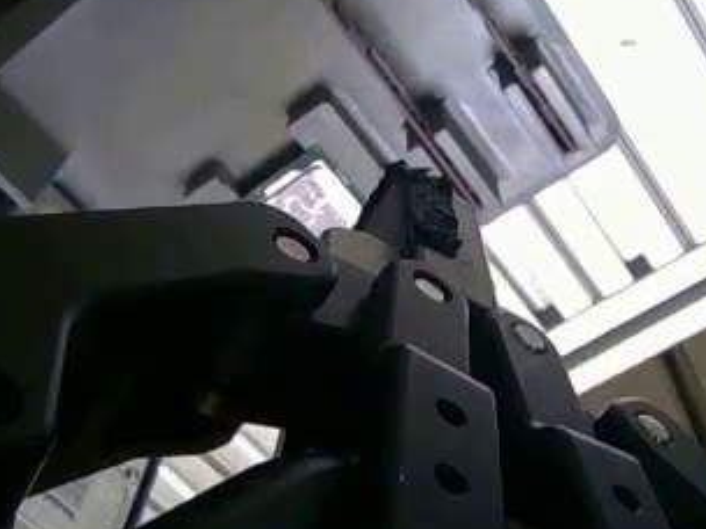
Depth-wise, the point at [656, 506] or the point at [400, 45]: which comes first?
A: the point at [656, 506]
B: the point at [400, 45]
A

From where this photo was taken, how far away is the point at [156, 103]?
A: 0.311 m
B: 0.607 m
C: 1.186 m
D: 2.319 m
A

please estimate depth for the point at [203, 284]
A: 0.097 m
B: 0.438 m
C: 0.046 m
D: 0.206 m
A

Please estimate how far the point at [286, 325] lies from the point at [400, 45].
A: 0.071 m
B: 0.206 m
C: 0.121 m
B

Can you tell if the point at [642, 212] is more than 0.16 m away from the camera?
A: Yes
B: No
A

